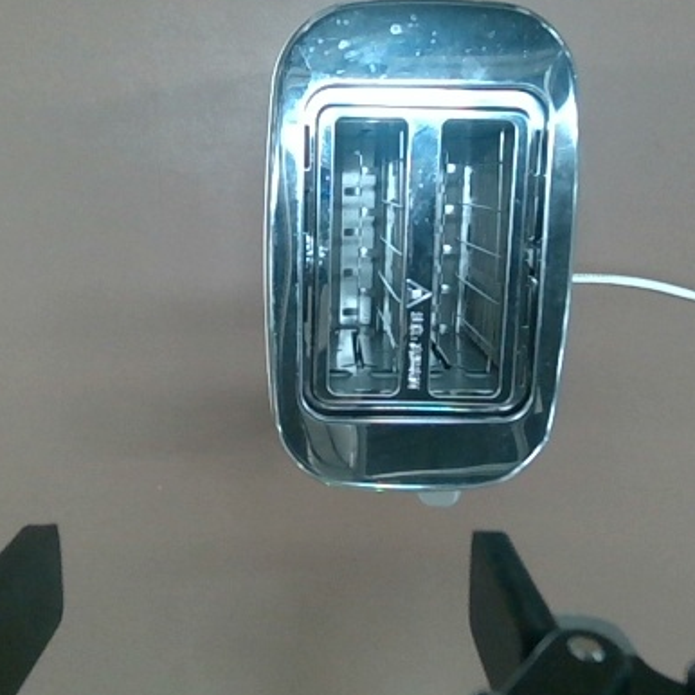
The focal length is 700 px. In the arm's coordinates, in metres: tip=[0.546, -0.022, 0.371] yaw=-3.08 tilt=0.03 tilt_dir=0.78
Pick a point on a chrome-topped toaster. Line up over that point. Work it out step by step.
Chrome-topped toaster: pixel (424, 281)
Where the gripper would land: (300, 359)
Error right in the picture: about 0.064 m
Error up in the picture: about 0.039 m
Picture right, in the arm's axes = (cos(yaw), sin(yaw)) = (cos(-3.08), sin(-3.08)) = (-0.998, -0.062)
Picture up, in the arm's axes = (-sin(yaw), cos(yaw)) = (0.062, -0.998)
Move = error right * picture right + error up * picture up = 0.064 * (-0.998, -0.062) + 0.039 * (0.062, -0.998) = (-0.061, -0.043) m
New position = tip + move = (0.546, -0.022) + (-0.061, -0.043) = (0.485, -0.065) m
Distance to move = sqrt((-0.061)^2 + (-0.043)^2) = 0.075 m
Lined up to begin with (within 0.02 m)? 0.075 >= 0.02, so no
